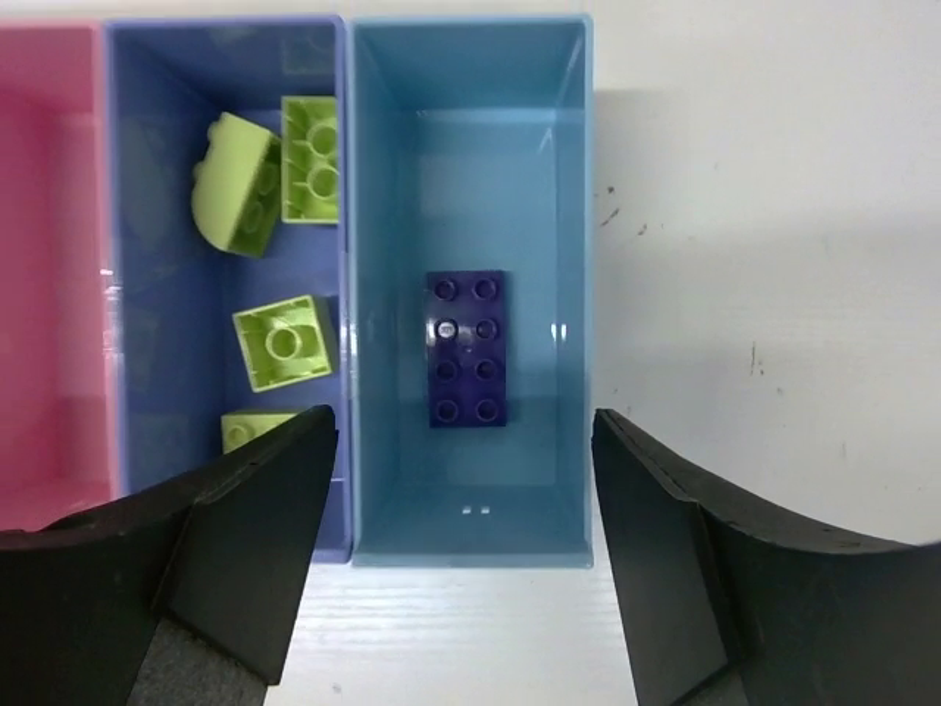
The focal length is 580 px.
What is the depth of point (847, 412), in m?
0.244
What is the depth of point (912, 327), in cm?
24.2
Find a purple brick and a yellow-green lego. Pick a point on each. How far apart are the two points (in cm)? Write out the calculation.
Purple brick: at (465, 312), depth ≈ 23.3 cm
Yellow-green lego: at (285, 337), depth ≈ 22.7 cm
Difference across the image ≈ 7.1 cm
Depth difference = 23.3 - 22.7 = 0.6 cm
Total distance = √(difference across the image² + depth difference²) = √(7.1² + 0.6²) = 7.1 cm
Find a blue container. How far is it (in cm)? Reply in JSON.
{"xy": [472, 109], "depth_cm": 23.7}
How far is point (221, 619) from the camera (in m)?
0.087
